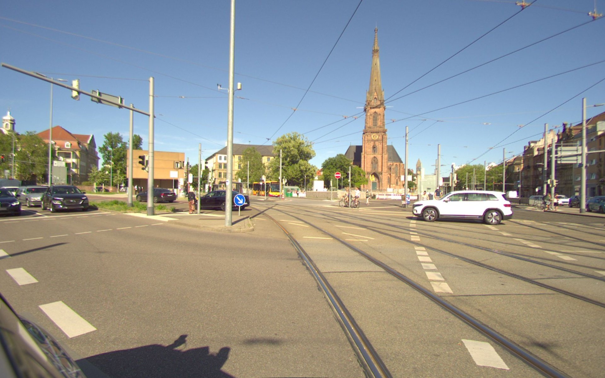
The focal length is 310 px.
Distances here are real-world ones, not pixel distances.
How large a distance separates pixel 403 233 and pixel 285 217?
7.82 metres

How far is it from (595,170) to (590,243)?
89.2m

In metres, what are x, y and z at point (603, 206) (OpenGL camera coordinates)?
(25.23, -1.51, -25.94)

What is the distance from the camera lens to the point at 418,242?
30.2 feet

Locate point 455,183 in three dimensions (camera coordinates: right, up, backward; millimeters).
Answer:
(17456, 452, -34749)

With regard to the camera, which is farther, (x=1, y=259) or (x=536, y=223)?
(x=536, y=223)

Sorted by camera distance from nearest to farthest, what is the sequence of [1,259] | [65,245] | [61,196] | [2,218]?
[1,259] < [65,245] < [2,218] < [61,196]

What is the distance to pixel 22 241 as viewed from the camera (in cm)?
932

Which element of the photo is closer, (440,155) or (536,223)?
(536,223)

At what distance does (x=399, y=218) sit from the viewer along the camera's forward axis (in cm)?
1851

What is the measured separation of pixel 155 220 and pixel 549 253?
14.5 m

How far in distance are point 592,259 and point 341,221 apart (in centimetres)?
976

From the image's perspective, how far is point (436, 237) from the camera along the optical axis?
1027 cm

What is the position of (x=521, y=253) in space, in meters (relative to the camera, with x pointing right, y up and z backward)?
(5.52, -1.57, -7.74)

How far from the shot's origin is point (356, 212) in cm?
2353

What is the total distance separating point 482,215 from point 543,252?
8.09 m

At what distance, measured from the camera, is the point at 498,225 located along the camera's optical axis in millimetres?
14886

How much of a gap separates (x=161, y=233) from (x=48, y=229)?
489cm

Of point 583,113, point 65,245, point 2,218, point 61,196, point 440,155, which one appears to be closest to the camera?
point 65,245

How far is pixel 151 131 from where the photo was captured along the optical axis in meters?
16.9

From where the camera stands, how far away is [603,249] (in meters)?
8.53

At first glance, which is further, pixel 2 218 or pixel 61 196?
pixel 61 196

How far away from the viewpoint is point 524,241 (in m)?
9.70
